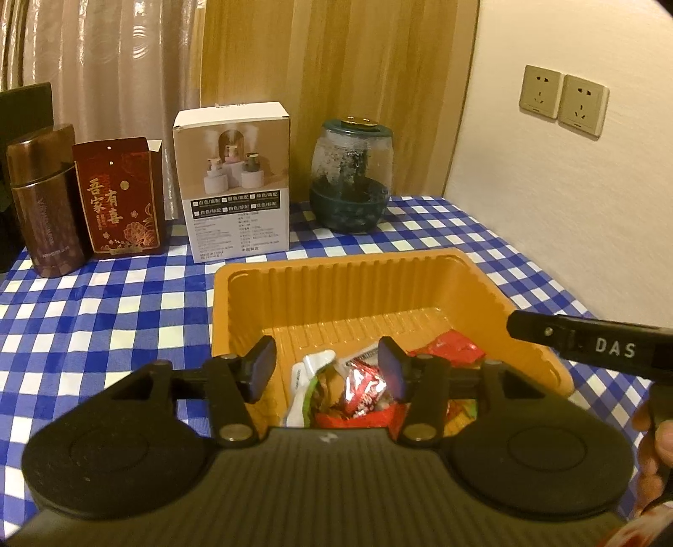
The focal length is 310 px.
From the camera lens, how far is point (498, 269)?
17.22 inches

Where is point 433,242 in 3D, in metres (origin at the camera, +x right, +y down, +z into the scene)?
(0.169, -0.039, 0.485)

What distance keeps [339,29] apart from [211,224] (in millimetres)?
358

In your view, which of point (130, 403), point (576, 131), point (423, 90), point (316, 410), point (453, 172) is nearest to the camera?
point (130, 403)

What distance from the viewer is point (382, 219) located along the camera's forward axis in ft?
1.741

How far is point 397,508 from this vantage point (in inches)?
1.56

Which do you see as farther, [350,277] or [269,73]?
[269,73]

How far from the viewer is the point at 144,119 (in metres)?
1.000

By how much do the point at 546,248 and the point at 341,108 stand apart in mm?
420

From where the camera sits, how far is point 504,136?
0.480 m

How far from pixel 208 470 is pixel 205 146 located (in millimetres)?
330

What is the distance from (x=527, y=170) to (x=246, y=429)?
0.575 metres

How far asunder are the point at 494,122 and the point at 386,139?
0.272 meters

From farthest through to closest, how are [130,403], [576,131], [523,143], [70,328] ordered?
[523,143] > [576,131] > [70,328] > [130,403]

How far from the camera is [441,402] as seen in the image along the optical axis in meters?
0.070

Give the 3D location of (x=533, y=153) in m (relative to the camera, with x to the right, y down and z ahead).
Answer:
(0.354, -0.194, 0.432)

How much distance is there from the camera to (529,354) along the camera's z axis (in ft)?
0.759

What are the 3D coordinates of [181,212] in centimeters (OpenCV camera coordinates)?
(-24.0, -8.8, 47.0)

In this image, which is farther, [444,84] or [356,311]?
[444,84]

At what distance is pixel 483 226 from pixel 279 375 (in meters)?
0.489

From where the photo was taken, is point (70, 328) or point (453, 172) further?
point (453, 172)

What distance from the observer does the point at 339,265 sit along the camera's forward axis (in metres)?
0.304

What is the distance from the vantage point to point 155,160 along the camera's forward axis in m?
0.334
